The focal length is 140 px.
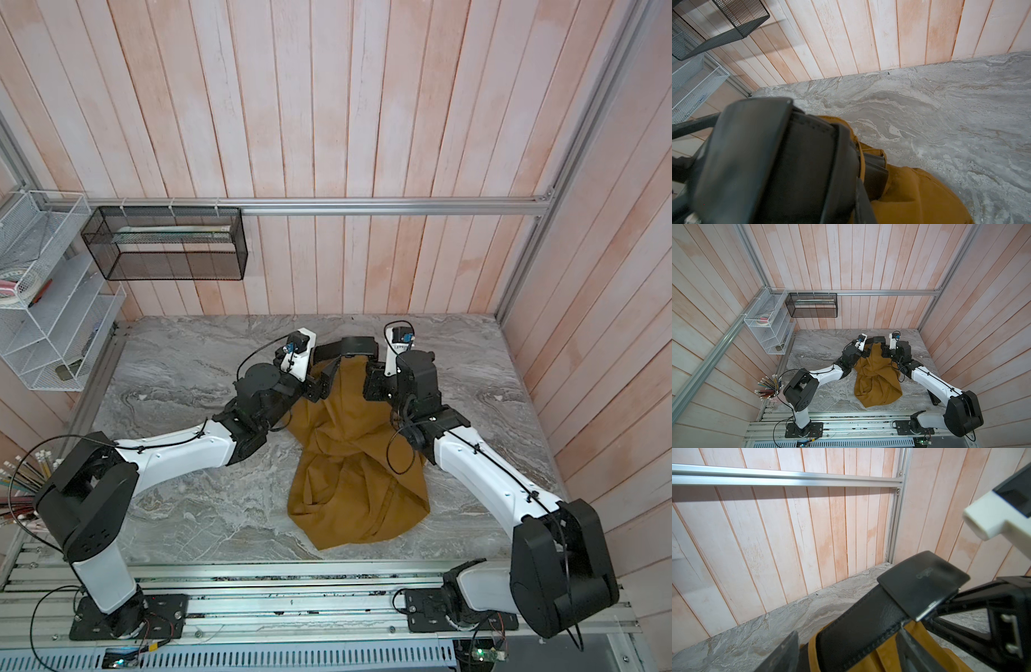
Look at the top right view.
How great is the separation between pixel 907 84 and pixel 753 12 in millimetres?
467

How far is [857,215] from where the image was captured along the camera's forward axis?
0.218 feet

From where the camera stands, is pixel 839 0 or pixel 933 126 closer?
pixel 933 126

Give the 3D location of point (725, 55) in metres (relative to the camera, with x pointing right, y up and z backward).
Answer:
(-0.543, 0.229, -0.578)

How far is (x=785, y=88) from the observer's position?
2.027 feet

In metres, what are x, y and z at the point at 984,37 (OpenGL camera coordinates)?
(0.323, 0.168, -0.339)

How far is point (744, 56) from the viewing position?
56.3 centimetres

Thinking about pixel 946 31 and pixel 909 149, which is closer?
pixel 909 149

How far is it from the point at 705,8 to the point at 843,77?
19.17 inches

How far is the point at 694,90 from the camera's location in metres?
0.52

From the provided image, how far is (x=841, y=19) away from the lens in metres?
0.39

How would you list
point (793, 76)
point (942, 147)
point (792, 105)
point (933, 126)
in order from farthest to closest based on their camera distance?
1. point (793, 76)
2. point (933, 126)
3. point (942, 147)
4. point (792, 105)

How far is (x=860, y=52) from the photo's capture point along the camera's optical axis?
1.474 feet

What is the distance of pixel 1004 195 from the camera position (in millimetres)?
221

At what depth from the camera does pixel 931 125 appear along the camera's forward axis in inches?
12.35

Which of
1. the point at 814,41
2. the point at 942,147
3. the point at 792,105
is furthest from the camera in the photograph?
the point at 814,41

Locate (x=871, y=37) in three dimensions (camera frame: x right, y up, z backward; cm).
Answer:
(5.8, 20.7, -40.5)

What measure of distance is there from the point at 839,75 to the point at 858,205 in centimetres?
50.3

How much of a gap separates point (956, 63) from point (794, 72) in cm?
56.2

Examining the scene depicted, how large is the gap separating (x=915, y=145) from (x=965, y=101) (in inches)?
5.99

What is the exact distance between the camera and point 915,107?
352 mm

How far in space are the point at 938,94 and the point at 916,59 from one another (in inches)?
5.08

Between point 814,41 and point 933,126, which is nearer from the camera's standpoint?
point 933,126
